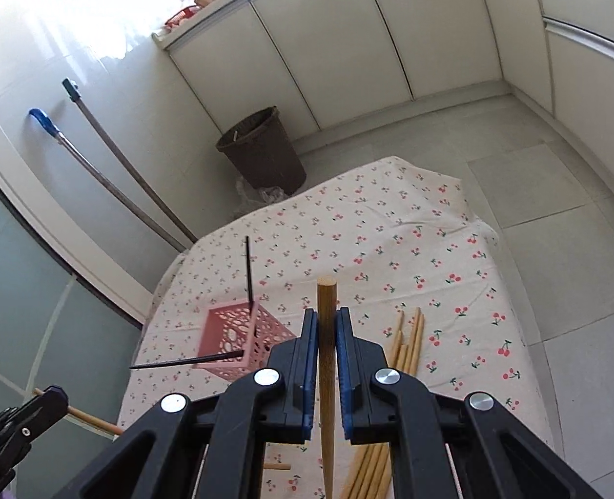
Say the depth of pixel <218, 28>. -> It's about 861 millimeters away.
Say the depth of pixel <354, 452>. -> It's about 242 millimeters away.
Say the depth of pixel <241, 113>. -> It's about 1136 millimeters away.
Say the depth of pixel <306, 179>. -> It's about 1151 millimeters away.
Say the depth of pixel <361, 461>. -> It's about 227 millimeters away.
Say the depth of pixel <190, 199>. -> It's about 975 millimeters away.
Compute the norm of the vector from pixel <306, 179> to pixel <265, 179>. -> Straight line: 181 millimeters.
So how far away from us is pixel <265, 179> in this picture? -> About 1051 millimeters from the camera.
